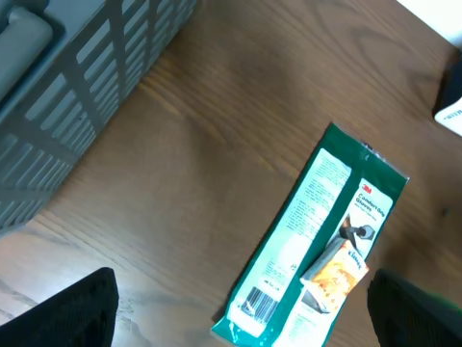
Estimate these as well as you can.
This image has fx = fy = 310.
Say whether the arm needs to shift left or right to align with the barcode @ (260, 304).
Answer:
right
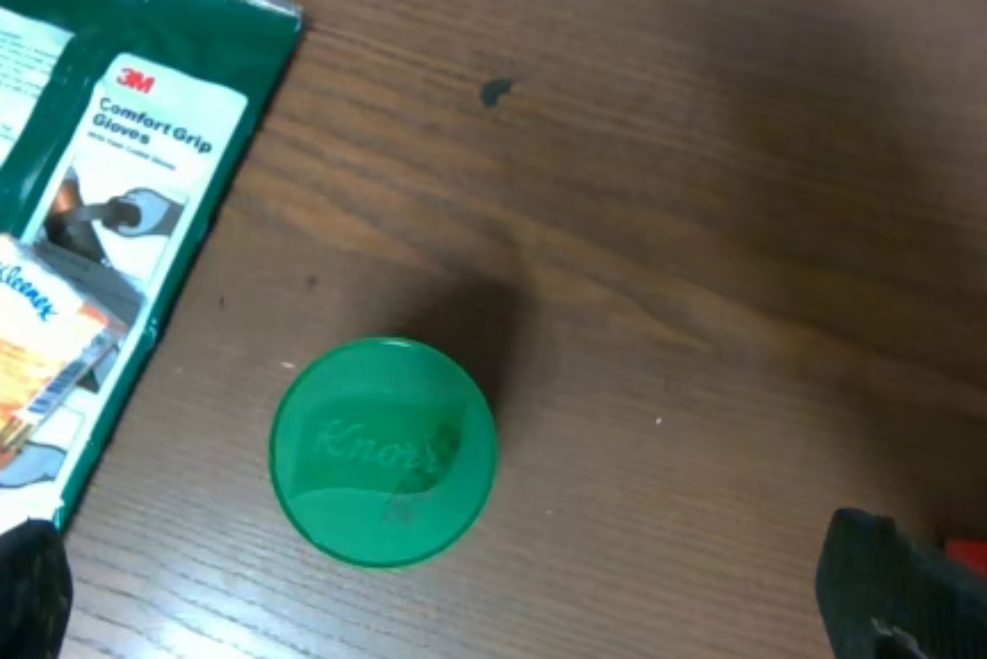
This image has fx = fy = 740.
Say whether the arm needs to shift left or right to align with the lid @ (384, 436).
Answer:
left
